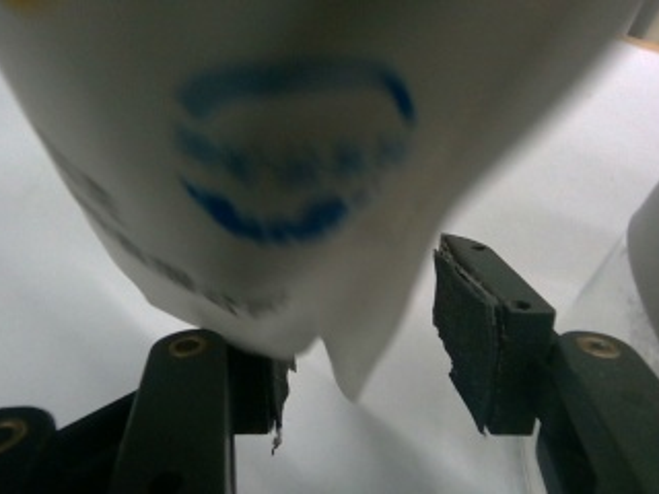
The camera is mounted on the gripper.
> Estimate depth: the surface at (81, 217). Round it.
The surface at (81, 217) sits 18 cm from the camera.
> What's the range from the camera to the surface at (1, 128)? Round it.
The estimated depth of the surface at (1, 128) from the camera is 22 cm.
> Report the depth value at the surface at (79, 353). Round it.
The surface at (79, 353) sits 14 cm from the camera.
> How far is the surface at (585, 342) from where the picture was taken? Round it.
From where the picture was taken, the surface at (585, 342) is about 7 cm away.
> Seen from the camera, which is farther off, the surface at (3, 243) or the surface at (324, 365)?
In terms of distance to the camera, between the surface at (3, 243) and the surface at (324, 365) the larger belongs to the surface at (3, 243).
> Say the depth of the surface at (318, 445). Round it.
From the lens, the surface at (318, 445) is about 13 cm away.
